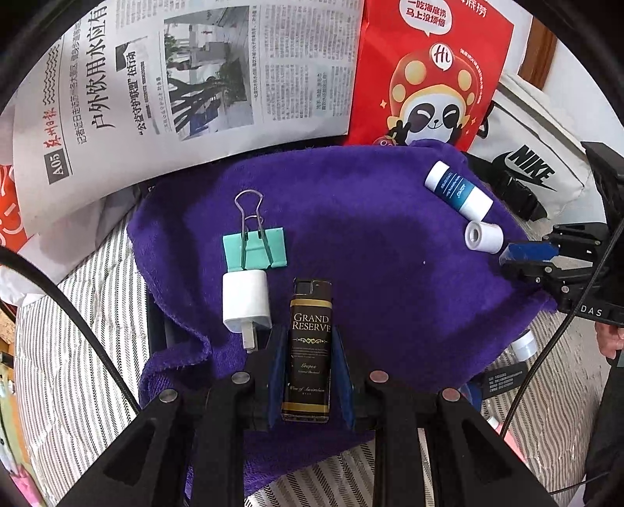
What's the distance to the newspaper at <176, 86> from the camera position? Use centimeters.
10.8 centimeters
What's the as-the-crow-flies distance from the newspaper at <176, 86> to the point at <347, 116>? Use centimeters.
15.2 centimeters
What's the camera depth reading for the green binder clip at <256, 250>? Use centimeters.
15.6 centimeters
At what distance from the camera does the point at <460, 205> appear? Use centimeters.
20.6 centimeters
From this vantage point, how far off is the white charger plug at <247, 304>? Use centimeters.
12.2 centimeters
the point at <427, 263> or the point at <135, 301> nearer to camera
the point at <135, 301>
